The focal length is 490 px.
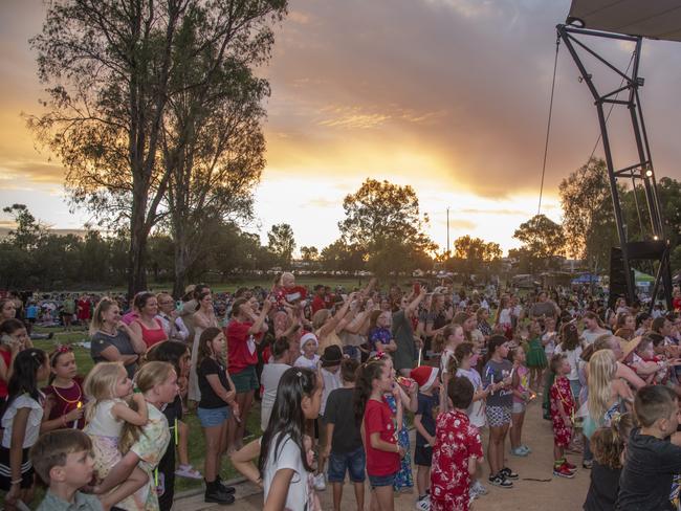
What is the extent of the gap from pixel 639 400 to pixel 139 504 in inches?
131

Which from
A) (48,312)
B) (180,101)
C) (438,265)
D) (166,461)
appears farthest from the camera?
(438,265)

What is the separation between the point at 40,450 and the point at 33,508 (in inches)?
132

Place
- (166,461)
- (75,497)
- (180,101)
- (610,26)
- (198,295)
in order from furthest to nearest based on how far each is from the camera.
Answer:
(180,101)
(610,26)
(198,295)
(166,461)
(75,497)

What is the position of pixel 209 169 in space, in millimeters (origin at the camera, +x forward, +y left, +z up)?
(26078, 6960, 4575)

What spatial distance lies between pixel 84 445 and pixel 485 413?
4688 mm

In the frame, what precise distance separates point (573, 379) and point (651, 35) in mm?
11945

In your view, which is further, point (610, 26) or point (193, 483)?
point (610, 26)

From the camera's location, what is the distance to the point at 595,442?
3.65 metres

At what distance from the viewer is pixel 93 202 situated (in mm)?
17844

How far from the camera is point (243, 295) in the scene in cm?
775

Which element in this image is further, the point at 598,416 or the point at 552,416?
the point at 552,416

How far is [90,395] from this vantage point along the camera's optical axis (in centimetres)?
351

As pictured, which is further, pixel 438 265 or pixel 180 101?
pixel 438 265

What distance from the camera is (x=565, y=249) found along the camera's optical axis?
2271 inches

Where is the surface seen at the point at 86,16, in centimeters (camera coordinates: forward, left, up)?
(1597, 824, 776)

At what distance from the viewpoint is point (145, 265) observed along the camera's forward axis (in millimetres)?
17031

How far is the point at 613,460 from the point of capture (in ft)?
11.7

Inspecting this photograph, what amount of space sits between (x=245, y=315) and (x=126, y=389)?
3.12 m

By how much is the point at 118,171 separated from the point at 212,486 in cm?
1515

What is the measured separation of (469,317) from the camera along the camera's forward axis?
7633 millimetres

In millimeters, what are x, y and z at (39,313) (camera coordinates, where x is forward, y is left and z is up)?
(26125, 15973, -3083)

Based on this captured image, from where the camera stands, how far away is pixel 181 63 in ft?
53.6
